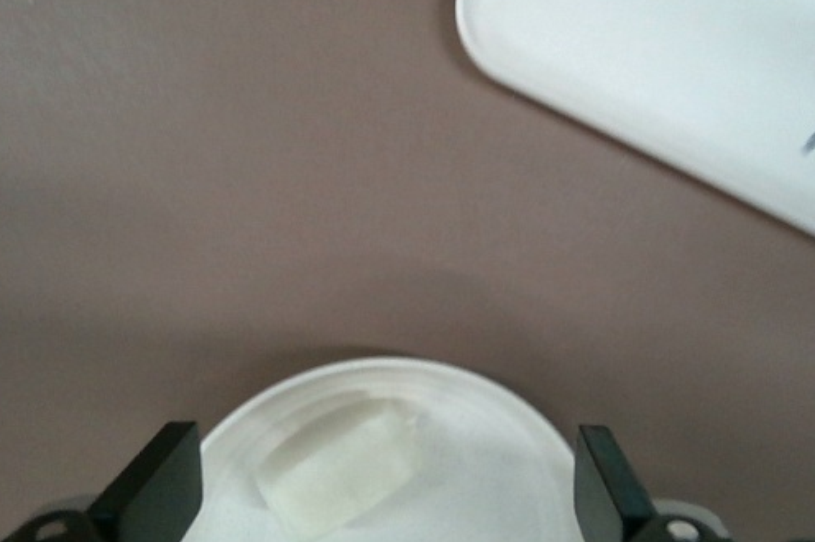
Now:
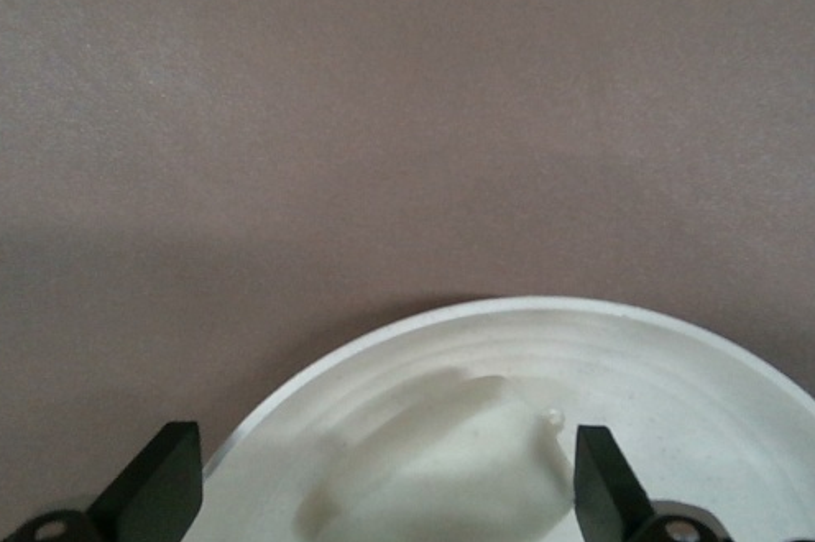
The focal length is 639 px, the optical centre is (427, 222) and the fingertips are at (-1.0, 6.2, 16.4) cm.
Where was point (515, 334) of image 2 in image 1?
[395, 374]
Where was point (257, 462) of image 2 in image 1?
[233, 437]
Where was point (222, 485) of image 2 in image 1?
[209, 452]
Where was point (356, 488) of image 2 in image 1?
[296, 456]
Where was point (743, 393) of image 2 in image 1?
[524, 422]
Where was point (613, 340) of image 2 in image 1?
[456, 386]
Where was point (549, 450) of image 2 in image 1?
[406, 442]
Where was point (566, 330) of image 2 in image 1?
[428, 377]
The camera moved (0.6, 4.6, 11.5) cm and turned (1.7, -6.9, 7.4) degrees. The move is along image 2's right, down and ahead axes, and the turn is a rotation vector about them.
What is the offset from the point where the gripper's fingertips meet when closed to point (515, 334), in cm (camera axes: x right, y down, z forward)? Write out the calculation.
Match in image 1: (395, 374)
Lens distortion: small
Corrected for the turn = (395, 374) rotated by (-1.7, 6.9, -7.4) degrees = (493, 393)
Disparity in y = 393 - 334 = 59 px
Pixels from centre = 393 - 222 = 171 px
Depth = (focal length * move down - pixels from centre * move ahead) / disparity = (639 * 4.6 - 171 * 11.5) / 59 = (2939.4 - 1966.5) / 59 = 972.9 / 59 = 16.5 cm
Right of the camera = (x - centre x) * depth / focal length = (515 - 427) * 16.5 / 639 = 2.3 cm
Down from the camera = (y - centre y) * depth / focal length = (334 - 222) * 16.5 / 639 = 2.9 cm
Offset = (right, down, depth) - fingertips = (2.3, 2.9, 16.5) - (-1.0, 6.2, 16.4) = (3.3, -3.3, 0.1) cm
Between the fingers? no
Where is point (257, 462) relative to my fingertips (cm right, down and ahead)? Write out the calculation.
Match in image 1: (233, 437)
Lens distortion: small
Corrected for the turn = (233, 437) rotated by (-1.7, 6.9, -7.4) degrees = (342, 470)
Disparity in x = 342 - 257 = 85 px
Pixels from centre = 342 - 427 = -85 px
Depth = (focal length * move right - pixels from centre * move ahead) / disparity = (639 * 0.6 - (-85) * 11.5) / 85 = (383.4 - (-977.5)) / 85 = 1360.9 / 85 = 16.0 cm
Right of the camera = (x - centre x) * depth / focal length = (257 - 427) * 16.0 / 639 = -4.3 cm
Down from the camera = (y - centre y) * depth / focal length = (462 - 222) * 16.0 / 639 = 6.0 cm
Offset = (right, down, depth) - fingertips = (-4.3, 6.0, 16.0) - (-1.0, 6.2, 16.4) = (-3.3, -0.2, -0.4) cm
Between the fingers? maybe
